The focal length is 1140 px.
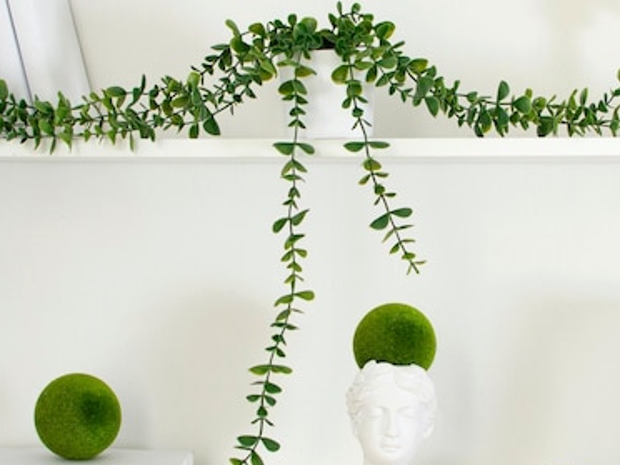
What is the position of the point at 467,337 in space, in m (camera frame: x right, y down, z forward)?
(0.18, 0.12, 1.28)

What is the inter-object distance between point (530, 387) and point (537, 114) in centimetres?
33

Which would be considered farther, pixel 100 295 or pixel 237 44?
pixel 100 295

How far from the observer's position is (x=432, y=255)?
1.28 meters

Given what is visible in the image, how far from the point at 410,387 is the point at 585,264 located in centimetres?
28

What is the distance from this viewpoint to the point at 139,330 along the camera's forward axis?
1.32 meters

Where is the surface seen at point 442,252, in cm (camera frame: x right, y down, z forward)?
(15, 2, 128)

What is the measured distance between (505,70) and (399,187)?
178mm

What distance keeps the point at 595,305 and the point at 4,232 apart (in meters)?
0.68

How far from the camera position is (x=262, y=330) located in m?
1.30

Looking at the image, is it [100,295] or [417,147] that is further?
[100,295]

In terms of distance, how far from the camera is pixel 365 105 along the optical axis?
3.72 ft

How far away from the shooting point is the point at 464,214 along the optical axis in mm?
1277

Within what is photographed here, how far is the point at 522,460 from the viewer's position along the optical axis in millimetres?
1278

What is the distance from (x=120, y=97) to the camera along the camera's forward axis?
116 cm

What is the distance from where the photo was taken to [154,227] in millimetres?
1313

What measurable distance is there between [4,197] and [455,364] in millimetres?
553

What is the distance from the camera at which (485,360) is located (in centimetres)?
128

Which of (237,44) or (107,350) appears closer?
(237,44)

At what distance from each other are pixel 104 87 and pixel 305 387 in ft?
1.35

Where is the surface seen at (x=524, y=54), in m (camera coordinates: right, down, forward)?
(0.24, -0.20, 1.27)
